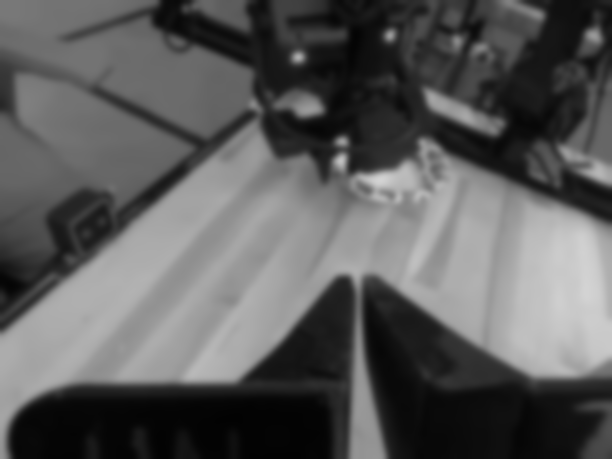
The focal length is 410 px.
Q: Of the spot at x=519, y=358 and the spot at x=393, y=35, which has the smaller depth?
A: The spot at x=393, y=35
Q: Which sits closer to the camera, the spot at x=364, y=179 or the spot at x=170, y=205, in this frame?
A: The spot at x=170, y=205
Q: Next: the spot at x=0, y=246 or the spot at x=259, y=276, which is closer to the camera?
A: The spot at x=259, y=276
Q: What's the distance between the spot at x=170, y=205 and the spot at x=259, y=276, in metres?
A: 0.133 meters
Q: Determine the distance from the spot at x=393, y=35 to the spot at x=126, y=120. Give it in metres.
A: 1.928 meters
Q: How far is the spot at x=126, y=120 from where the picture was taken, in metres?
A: 2.001 meters
